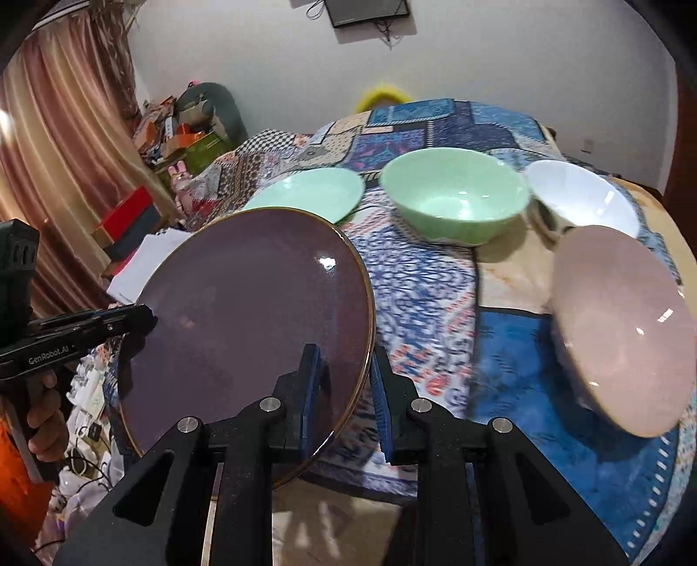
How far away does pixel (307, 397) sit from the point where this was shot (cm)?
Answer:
Around 8.3cm.
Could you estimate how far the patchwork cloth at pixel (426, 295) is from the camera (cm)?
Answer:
The camera is 19.3cm from the patchwork cloth at pixel (426, 295).
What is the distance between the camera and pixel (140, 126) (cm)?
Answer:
I'd say 119.4cm.
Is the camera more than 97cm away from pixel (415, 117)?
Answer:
Nope.
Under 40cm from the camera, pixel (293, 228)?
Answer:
Yep.
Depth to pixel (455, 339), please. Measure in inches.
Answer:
It's roughly 6.6in from the lens.
